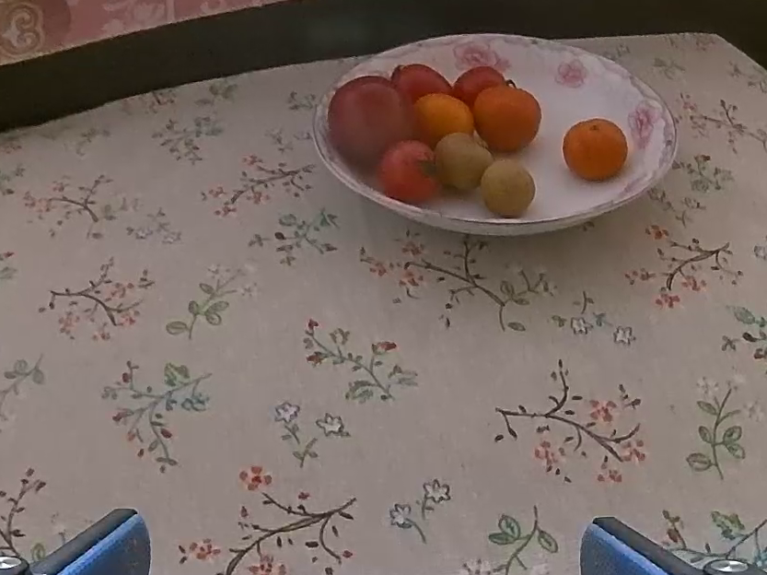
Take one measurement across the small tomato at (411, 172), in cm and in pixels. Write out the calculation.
Actual size ~ 2.7 cm
Edge pixels: (378, 181), (434, 167)
Size in the image = sqrt((434 - 378)**2 + (181 - 167)**2) = 58 px
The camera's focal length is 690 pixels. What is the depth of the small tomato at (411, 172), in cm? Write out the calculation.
Distance from the camera = focal length * actual size / size in the image = 690 * 2.7 / 58 = 32.1 cm
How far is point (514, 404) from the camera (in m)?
0.255
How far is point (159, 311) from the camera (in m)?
0.301
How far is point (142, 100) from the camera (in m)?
0.427
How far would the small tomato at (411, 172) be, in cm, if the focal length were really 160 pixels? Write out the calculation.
Distance from the camera = focal length * actual size / size in the image = 160 * 2.7 / 58 = 7.4 cm
